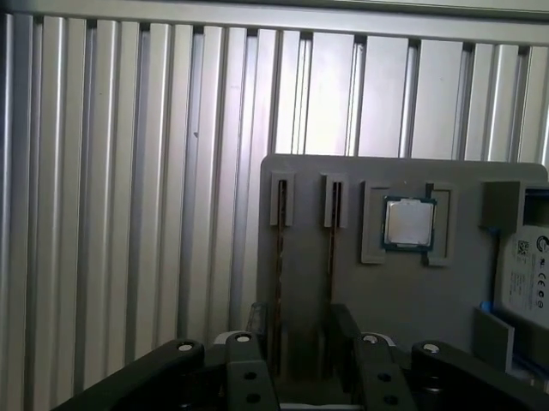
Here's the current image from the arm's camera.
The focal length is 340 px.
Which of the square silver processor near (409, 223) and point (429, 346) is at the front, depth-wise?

point (429, 346)

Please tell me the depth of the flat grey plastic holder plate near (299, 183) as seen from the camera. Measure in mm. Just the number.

241

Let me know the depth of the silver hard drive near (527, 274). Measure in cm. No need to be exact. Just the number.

21

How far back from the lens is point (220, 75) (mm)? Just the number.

248

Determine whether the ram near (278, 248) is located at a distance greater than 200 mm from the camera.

yep

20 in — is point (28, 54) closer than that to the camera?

yep

